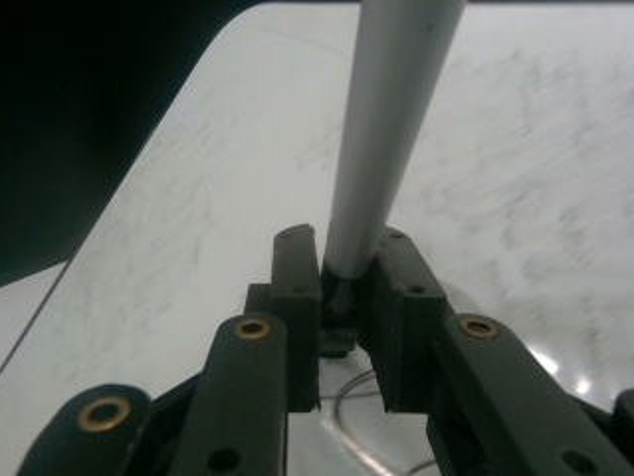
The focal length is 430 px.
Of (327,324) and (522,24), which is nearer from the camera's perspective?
(327,324)

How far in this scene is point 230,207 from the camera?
0.574 ft

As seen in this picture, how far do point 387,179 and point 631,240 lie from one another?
2.54 inches

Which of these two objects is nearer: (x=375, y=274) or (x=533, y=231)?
(x=375, y=274)

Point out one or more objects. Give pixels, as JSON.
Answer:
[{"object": "marker", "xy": [387, 129]}]

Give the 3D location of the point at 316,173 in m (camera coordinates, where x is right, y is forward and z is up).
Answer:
(0.000, 0.157, 0.023)

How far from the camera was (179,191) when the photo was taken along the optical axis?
0.199 meters

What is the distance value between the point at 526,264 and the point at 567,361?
0.078ft

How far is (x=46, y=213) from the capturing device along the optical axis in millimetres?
341

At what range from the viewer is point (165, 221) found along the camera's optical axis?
0.196 meters

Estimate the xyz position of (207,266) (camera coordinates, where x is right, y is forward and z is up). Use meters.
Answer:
(-0.043, 0.169, -0.011)

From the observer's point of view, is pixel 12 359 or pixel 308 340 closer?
pixel 308 340

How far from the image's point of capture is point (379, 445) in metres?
0.109

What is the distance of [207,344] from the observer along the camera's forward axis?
0.153 m

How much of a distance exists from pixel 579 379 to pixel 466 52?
104mm

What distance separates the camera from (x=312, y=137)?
0.165 meters

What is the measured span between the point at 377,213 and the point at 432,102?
0.078 metres

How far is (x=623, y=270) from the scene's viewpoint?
0.096m
